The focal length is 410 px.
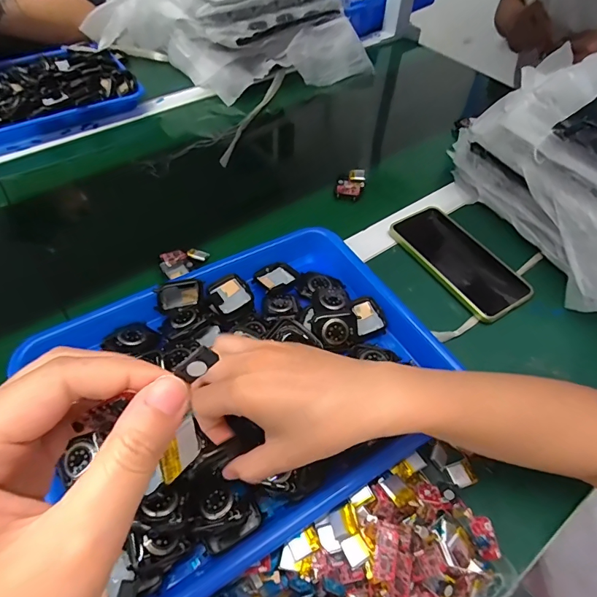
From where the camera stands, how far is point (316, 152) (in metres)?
1.627

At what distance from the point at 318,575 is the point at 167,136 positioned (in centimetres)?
78.2

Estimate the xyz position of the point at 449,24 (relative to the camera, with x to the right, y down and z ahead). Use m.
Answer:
(0.432, -0.782, 1.172)

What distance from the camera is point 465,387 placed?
0.890 ft

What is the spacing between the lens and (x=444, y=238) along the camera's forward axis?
22.99 inches

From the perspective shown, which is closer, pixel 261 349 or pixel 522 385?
pixel 261 349

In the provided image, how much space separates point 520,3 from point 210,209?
2.824 feet

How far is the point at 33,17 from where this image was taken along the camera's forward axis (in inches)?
26.97

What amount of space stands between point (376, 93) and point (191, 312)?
75.7 cm

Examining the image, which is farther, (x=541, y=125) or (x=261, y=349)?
(x=541, y=125)

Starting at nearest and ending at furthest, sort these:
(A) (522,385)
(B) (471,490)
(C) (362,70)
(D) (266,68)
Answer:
(A) (522,385)
(B) (471,490)
(D) (266,68)
(C) (362,70)

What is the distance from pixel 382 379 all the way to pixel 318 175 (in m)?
1.532

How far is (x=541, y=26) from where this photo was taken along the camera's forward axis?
2.332 ft

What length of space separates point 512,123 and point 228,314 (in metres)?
0.344

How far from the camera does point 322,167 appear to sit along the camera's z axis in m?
1.638

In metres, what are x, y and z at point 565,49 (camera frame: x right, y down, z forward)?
(0.299, -0.280, 0.461)

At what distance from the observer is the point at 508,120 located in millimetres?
421

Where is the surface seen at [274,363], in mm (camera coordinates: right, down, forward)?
(-15, 40, 253)

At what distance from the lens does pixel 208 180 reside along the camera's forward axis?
1.181 meters

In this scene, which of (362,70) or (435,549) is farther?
(362,70)

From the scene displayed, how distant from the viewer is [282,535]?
11.32 inches

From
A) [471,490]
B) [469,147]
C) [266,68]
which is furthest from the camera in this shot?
[266,68]

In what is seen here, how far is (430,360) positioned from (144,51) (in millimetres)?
758
